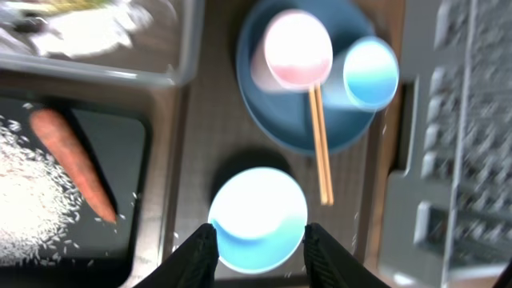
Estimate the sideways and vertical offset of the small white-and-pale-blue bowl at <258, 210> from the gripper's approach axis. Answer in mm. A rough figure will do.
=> 1 mm to the right and 157 mm down
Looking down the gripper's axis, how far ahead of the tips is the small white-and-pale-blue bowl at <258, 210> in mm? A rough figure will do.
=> 198 mm
